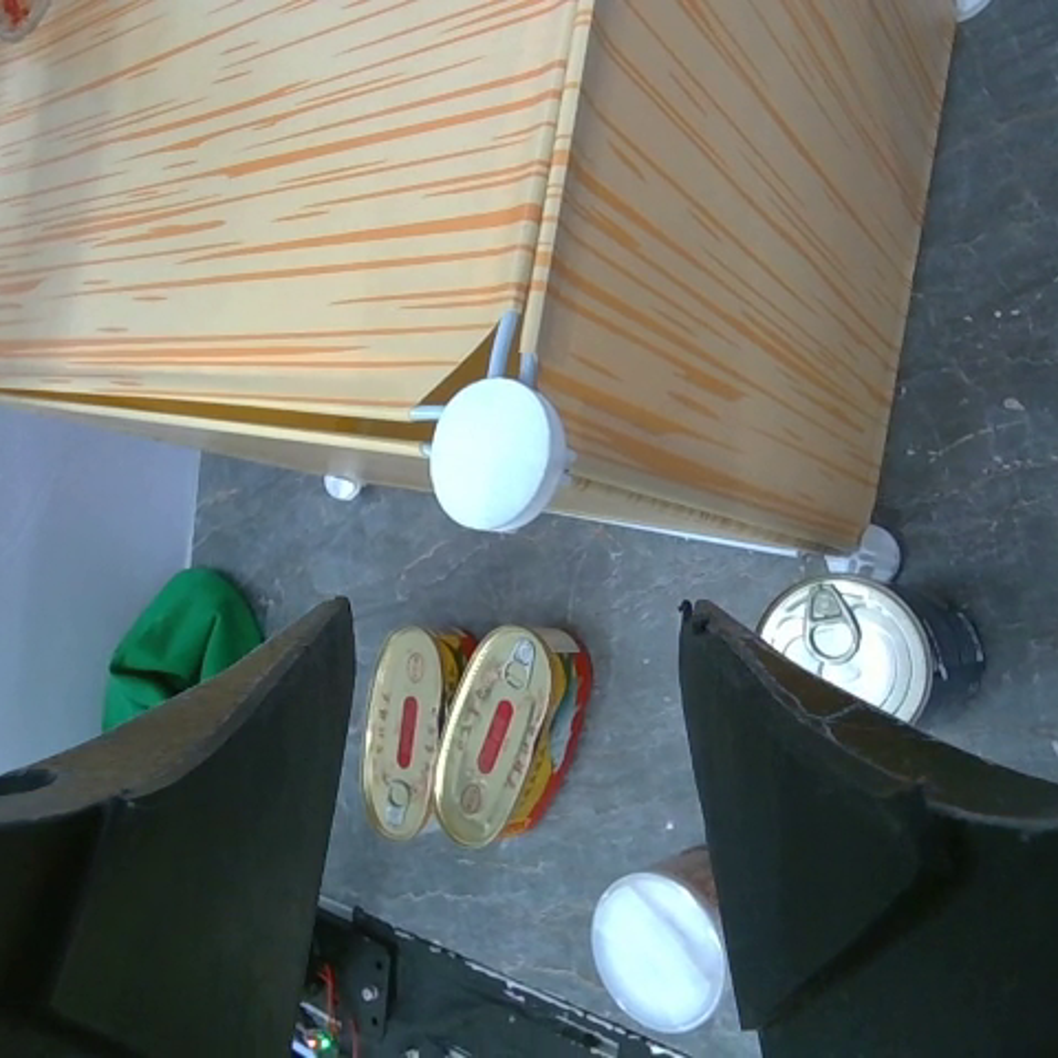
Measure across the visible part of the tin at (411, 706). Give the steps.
Real size ≈ 14.5 cm
Opposite edges: (380, 831), (431, 630)
Apparent size = sqrt((431 - 380)^2 + (831 - 630)^2) = 207 px
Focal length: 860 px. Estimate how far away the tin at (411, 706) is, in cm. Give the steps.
Depth = focal length * real size / apparent size = 860 * 14.5 / 207 = 60.2 cm
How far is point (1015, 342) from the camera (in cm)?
41.4
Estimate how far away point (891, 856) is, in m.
0.067
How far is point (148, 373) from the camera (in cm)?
29.8
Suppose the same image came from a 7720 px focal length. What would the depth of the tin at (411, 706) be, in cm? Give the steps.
Depth = focal length * real size / apparent size = 7720 * 14.5 / 207 = 540.8 cm
